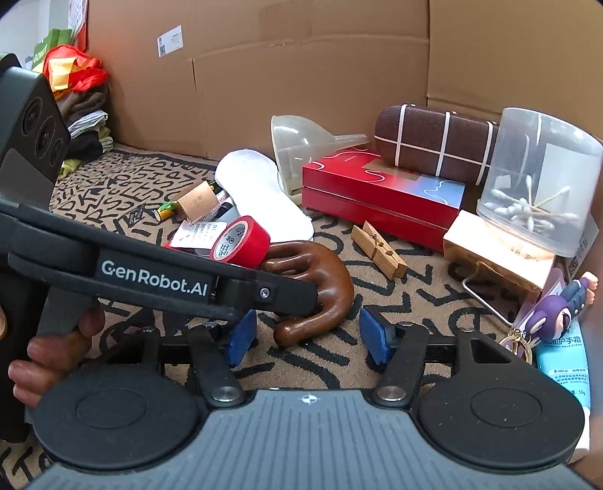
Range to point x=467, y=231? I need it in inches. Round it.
7 in, roughly.
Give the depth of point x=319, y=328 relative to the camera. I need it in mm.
About 152 mm.
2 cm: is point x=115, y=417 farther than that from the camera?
Yes
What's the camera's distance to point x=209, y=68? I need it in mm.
Around 344 mm.
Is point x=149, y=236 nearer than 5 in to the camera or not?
No
